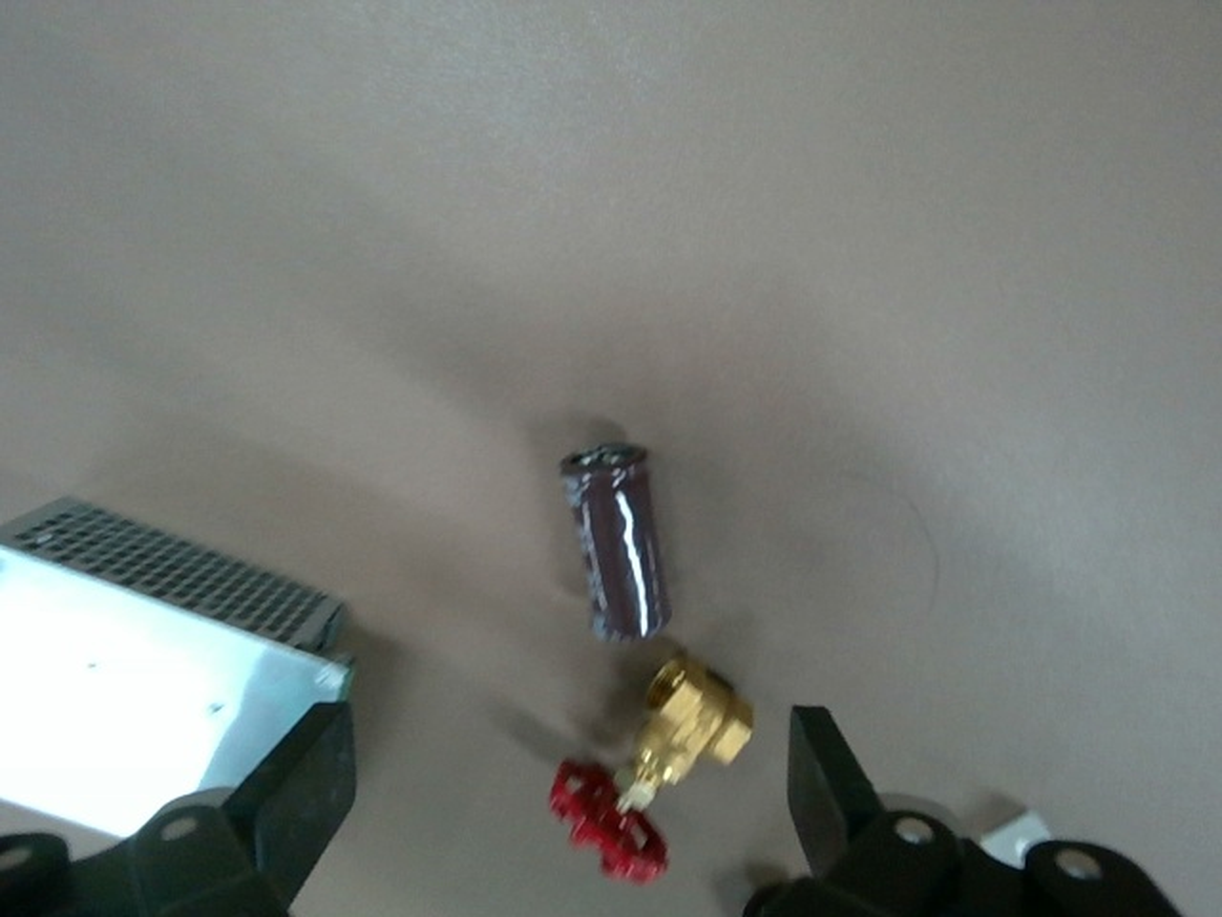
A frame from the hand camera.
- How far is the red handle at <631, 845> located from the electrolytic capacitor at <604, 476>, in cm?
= 13.2
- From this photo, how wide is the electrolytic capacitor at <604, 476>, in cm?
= 2.5
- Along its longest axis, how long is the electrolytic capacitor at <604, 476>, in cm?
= 6.6
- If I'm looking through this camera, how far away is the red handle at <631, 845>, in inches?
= 10.2
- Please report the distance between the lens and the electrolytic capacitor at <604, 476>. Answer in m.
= 0.235
